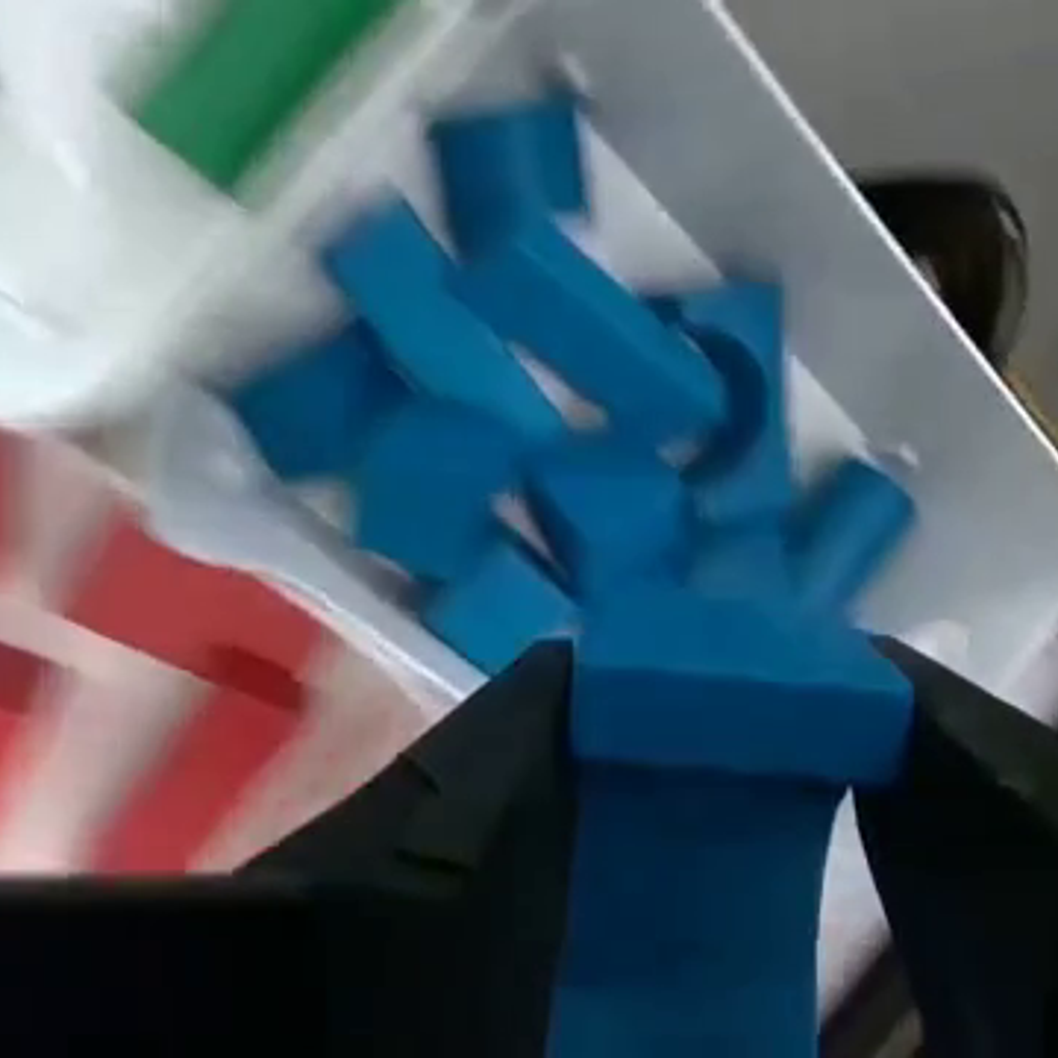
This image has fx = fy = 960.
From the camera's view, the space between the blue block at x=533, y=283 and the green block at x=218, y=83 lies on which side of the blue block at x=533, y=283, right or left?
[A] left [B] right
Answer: A
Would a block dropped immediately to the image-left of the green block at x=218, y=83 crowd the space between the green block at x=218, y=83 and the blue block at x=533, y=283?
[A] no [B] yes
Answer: A
